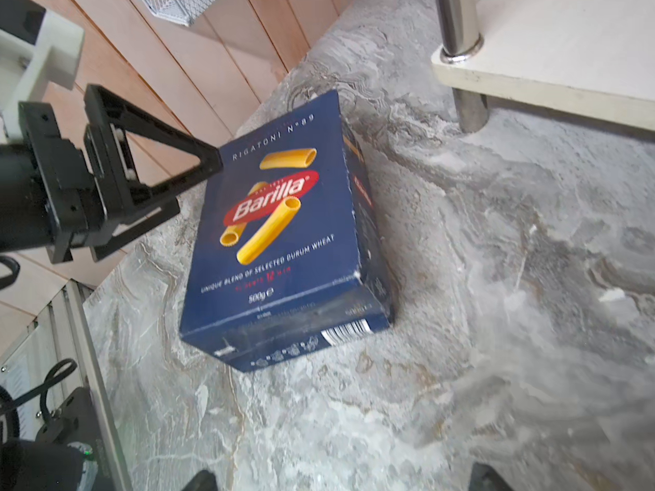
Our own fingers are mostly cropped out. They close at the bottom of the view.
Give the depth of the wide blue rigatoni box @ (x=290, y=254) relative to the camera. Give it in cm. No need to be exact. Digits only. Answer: 23
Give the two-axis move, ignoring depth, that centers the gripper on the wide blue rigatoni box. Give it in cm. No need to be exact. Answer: left: 3 and up: 0
